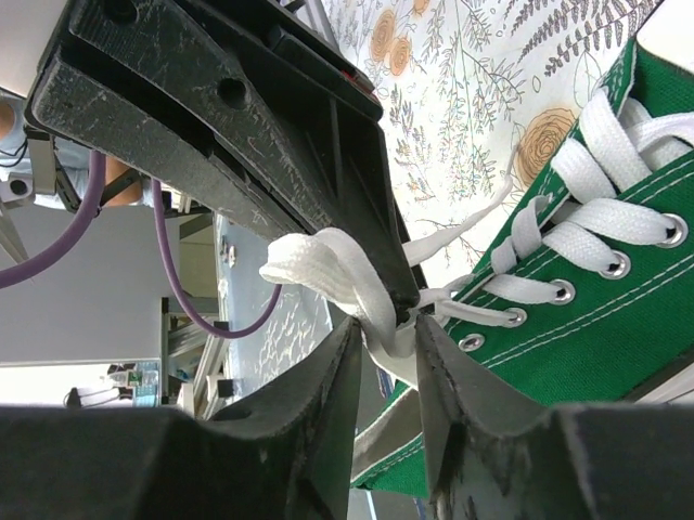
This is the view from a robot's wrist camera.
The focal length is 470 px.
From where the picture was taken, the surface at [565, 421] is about 3.3 centimetres away.
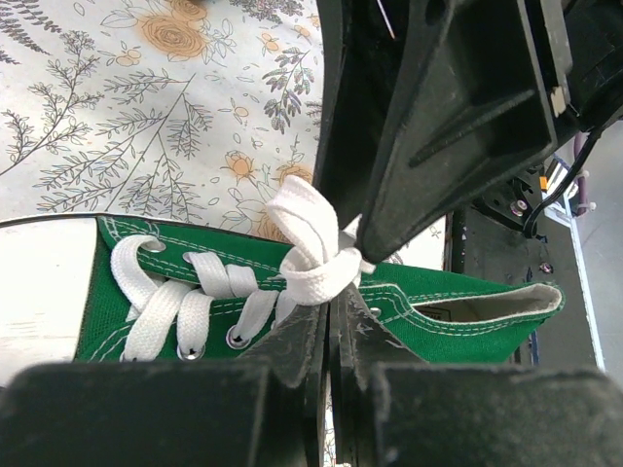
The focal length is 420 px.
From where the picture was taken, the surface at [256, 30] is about 34.7 centimetres away.
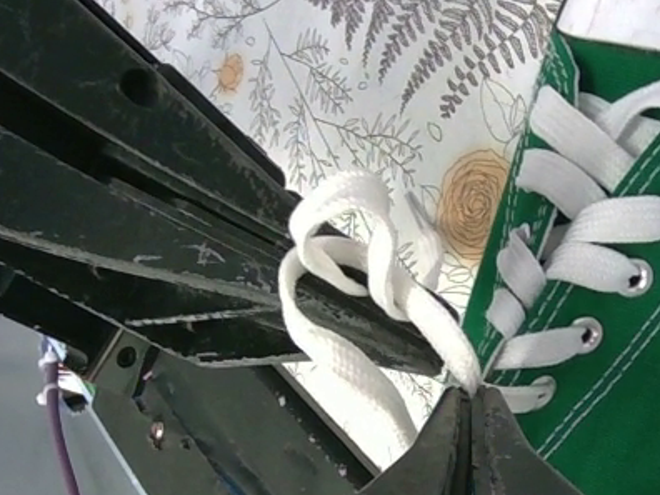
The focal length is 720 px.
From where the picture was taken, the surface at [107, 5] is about 48.6 centimetres away.
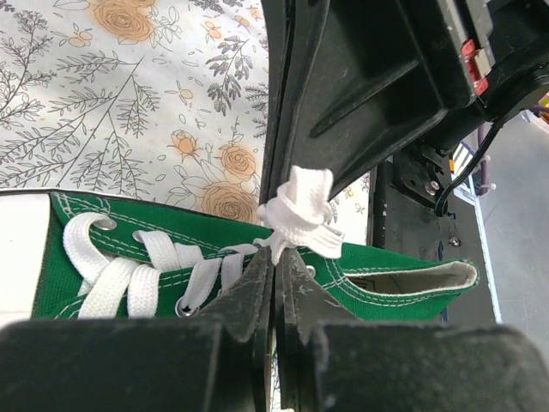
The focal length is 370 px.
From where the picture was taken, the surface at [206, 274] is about 14.7 centimetres away.
